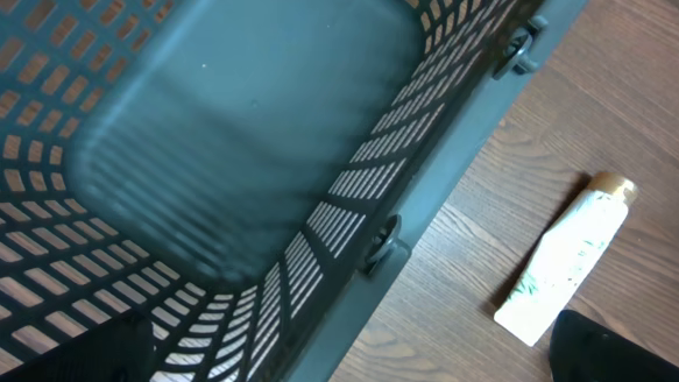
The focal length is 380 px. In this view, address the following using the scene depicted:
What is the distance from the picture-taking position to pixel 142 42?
401mm

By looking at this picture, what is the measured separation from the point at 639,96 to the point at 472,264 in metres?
0.309

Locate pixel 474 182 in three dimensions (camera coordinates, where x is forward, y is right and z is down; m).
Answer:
(0.443, 0.160, -0.010)

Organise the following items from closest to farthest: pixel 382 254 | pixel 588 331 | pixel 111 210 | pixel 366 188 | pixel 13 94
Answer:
pixel 588 331, pixel 382 254, pixel 366 188, pixel 13 94, pixel 111 210

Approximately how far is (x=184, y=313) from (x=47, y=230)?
13.6 centimetres

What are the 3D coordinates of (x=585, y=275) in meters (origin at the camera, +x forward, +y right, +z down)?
(0.420, 0.280, 0.096)

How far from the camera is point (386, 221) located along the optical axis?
173mm

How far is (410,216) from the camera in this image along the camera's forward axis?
0.171m

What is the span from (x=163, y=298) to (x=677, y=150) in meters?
0.625

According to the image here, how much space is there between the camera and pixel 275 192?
0.418 m

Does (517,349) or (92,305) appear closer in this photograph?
(92,305)

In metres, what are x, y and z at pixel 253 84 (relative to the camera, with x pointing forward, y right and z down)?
(0.420, -0.095, -0.117)

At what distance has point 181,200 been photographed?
16.10 inches

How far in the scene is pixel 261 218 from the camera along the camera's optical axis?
415 millimetres

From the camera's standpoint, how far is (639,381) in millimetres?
63

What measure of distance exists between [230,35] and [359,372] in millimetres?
402

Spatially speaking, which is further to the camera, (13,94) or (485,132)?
(13,94)

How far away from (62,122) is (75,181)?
6.1 centimetres

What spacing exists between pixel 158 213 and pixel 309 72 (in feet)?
0.735

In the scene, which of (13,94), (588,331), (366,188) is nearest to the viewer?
(588,331)

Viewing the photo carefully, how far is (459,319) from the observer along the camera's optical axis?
1.428 ft

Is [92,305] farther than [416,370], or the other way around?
[416,370]

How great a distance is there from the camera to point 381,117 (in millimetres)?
427
